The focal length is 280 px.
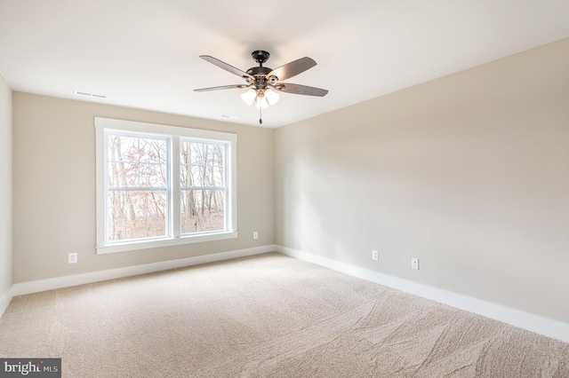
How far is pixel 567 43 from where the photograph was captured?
2271 mm

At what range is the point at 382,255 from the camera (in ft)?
12.0

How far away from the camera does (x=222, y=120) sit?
4.93m

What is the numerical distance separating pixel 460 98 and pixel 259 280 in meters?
3.28

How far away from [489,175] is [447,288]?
129cm

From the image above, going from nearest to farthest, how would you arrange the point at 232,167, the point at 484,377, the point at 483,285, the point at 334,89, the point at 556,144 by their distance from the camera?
1. the point at 484,377
2. the point at 556,144
3. the point at 483,285
4. the point at 334,89
5. the point at 232,167

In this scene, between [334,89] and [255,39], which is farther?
[334,89]

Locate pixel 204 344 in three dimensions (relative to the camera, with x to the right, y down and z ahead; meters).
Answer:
(-0.66, 1.29, 2.28)

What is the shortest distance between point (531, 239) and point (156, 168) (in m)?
4.75

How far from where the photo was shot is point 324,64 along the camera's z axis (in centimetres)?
271

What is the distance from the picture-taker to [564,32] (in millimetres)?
2184

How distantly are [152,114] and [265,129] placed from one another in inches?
81.7

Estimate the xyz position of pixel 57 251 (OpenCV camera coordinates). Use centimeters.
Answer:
(-295, 81, 359)

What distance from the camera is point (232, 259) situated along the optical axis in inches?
196

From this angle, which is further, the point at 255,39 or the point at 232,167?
the point at 232,167

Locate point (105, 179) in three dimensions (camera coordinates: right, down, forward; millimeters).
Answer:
(-2569, -134, 3961)

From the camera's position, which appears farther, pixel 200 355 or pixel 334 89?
pixel 334 89

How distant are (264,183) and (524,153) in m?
3.96

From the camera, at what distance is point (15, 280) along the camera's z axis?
3.34 metres

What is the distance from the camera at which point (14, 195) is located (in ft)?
10.9

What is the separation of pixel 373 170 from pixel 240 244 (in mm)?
2805

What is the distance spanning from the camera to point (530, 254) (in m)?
2.47

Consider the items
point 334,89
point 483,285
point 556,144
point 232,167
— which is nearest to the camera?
point 556,144
